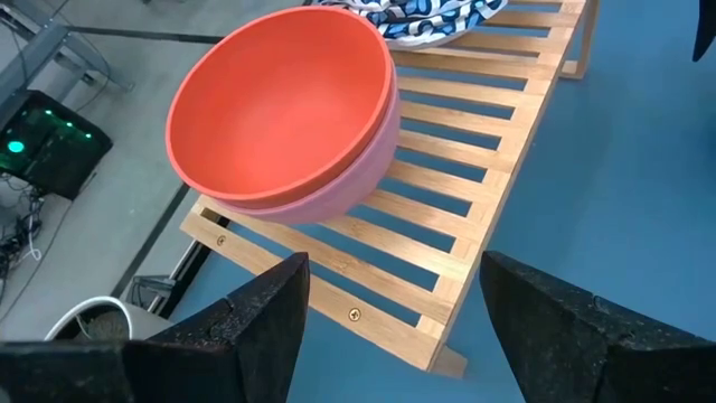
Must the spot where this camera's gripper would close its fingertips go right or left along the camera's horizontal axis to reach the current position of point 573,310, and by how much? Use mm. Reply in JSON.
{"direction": "right", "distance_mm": 29}

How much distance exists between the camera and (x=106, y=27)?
3.150 meters

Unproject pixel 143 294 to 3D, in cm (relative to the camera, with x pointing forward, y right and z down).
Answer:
(54.6, -33.1, 13.6)

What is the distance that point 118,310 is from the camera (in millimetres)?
368

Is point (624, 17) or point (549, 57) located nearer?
point (549, 57)

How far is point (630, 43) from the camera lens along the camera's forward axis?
44.7 centimetres

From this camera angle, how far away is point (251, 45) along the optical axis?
0.253 m

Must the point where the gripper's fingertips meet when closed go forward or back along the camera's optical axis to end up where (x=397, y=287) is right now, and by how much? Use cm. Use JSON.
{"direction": "forward", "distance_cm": 12.7}

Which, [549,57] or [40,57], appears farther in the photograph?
[40,57]

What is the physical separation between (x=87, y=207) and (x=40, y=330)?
0.714 meters

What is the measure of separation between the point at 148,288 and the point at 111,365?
602 millimetres

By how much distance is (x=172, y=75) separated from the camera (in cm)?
249.6

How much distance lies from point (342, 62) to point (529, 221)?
27.3 centimetres

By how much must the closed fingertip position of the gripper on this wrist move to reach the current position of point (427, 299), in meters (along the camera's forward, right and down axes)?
(0.118, 0.032, 0.040)

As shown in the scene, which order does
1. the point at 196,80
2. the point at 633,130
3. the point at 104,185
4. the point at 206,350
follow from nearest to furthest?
the point at 206,350 < the point at 196,80 < the point at 633,130 < the point at 104,185

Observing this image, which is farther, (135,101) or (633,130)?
(135,101)

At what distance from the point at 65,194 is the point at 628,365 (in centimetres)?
300.7

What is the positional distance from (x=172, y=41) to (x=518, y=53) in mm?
3079

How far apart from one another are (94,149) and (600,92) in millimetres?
2907

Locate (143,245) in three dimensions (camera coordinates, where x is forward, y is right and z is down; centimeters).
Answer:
(184.8, -111.9, 20.6)

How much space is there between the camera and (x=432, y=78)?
30.6cm

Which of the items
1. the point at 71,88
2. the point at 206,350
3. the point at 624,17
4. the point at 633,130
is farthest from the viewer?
the point at 71,88

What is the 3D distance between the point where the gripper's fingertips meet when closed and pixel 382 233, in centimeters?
14.8

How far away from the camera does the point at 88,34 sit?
10.731 feet

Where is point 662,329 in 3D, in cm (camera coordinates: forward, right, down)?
(6.1, 5.1, 2.1)

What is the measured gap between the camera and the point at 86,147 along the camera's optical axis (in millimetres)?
2403

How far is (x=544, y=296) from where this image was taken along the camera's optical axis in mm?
74
